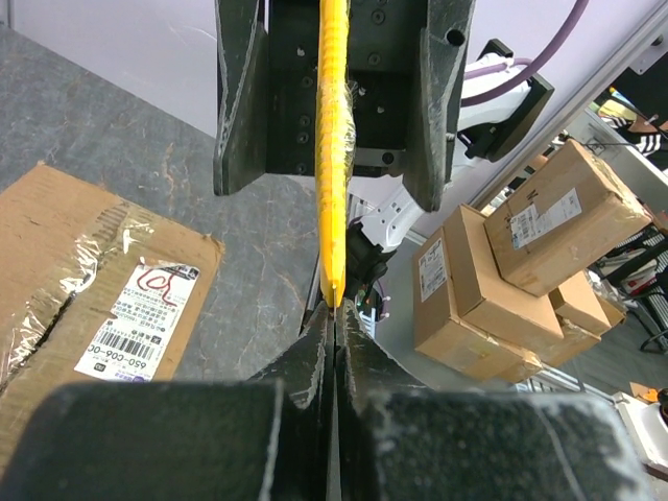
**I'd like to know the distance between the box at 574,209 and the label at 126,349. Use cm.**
About 64 cm

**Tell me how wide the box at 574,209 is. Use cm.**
About 24 cm

